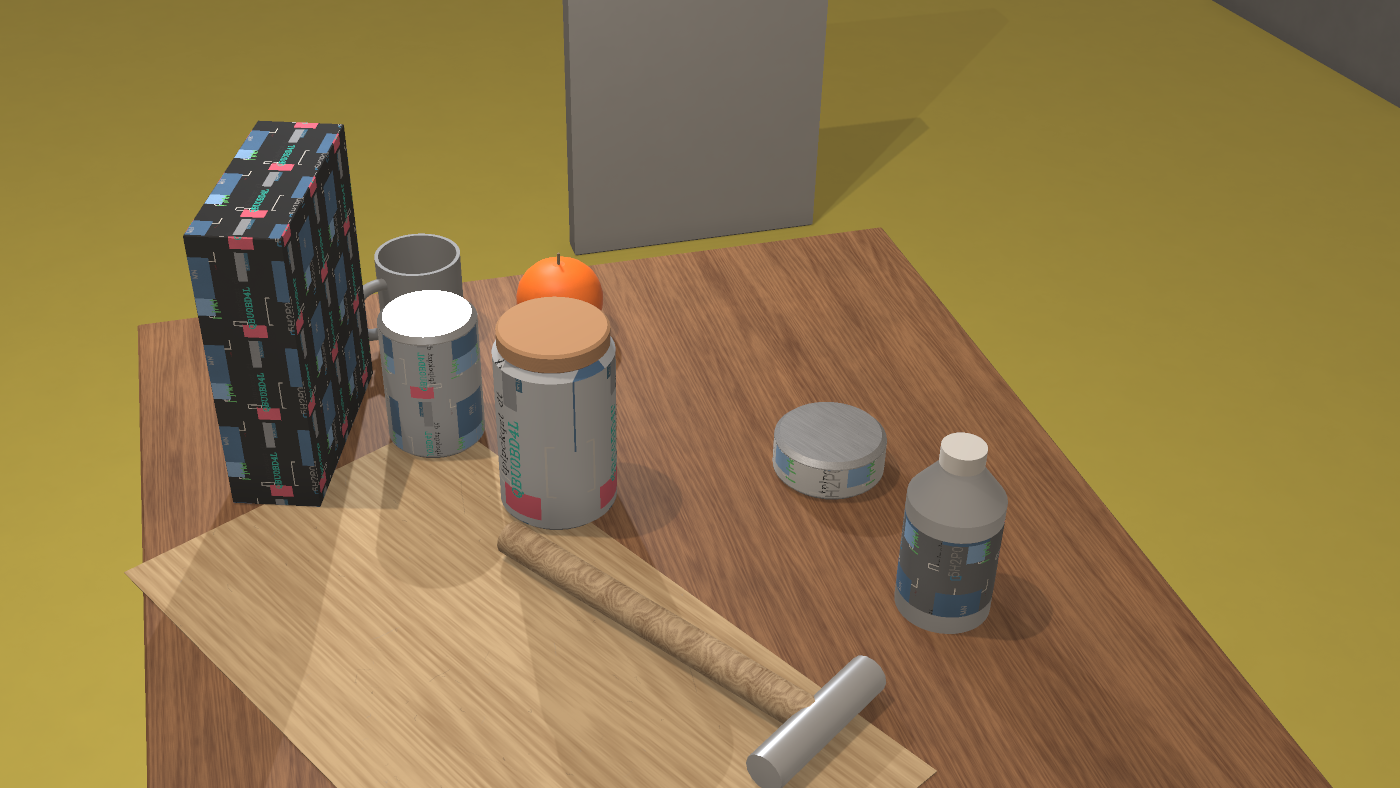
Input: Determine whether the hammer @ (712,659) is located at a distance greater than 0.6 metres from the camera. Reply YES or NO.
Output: YES
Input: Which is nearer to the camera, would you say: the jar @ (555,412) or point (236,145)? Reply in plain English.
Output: Going with the jar @ (555,412).
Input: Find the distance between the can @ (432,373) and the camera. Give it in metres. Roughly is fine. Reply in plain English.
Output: Roughly 1.2 metres from the viewpoint.
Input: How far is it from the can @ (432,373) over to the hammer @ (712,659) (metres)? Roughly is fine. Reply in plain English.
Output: Around 0.3 metres.
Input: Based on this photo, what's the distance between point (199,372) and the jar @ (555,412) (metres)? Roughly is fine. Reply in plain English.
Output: Around 0.4 metres.
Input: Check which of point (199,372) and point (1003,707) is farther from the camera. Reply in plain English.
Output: The more distant is point (199,372).
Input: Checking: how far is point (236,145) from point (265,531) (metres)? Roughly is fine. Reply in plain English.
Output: approx 2.1 metres
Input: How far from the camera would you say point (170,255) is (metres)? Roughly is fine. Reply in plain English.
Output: Estimated at 2.7 metres.
